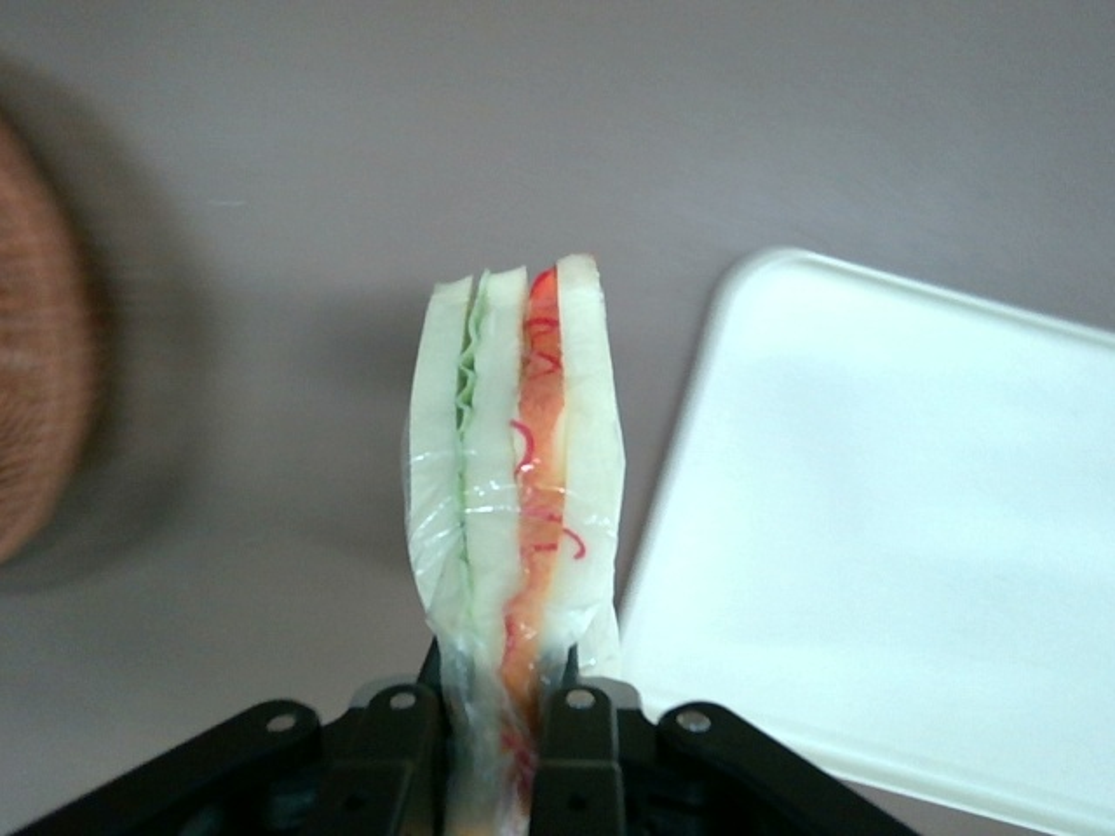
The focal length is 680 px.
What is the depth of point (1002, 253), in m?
0.324
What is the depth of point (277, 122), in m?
0.330
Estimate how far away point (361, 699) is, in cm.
12.2
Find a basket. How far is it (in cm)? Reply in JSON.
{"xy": [35, 401], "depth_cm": 31.9}
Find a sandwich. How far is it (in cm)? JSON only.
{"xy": [516, 505], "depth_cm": 14.3}
